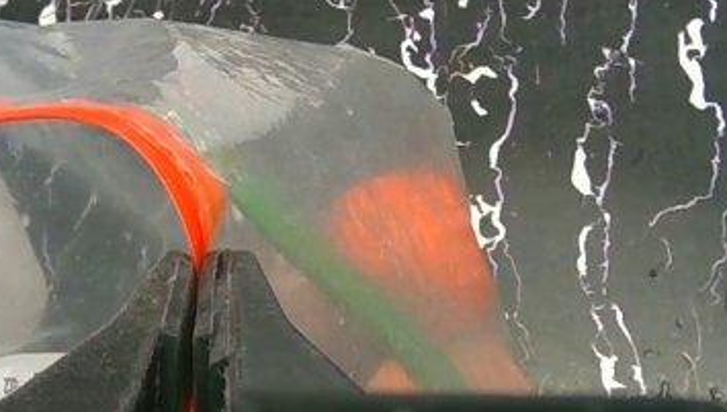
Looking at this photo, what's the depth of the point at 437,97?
49 cm
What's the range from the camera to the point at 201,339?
11 cm
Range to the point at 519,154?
48 cm
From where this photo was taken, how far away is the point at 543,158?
47 cm
